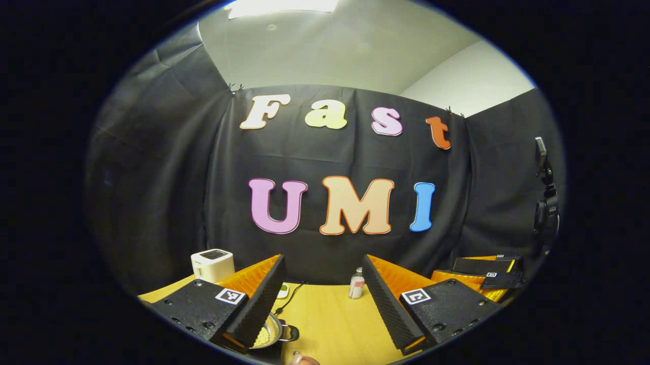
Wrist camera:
The toaster located at (212, 264) appears at a camera distance of 45.2 centimetres.
Between point (449, 179) and point (305, 103), the object deeper in the scene is point (305, 103).
The photo places point (380, 184) at a depth of 73.9 centimetres.
The depth of point (266, 237) is 74.2 centimetres.
The photo places point (268, 142) at a depth of 81.2 centimetres.
Point (199, 174) lies at roughly 69.2 centimetres from the camera.
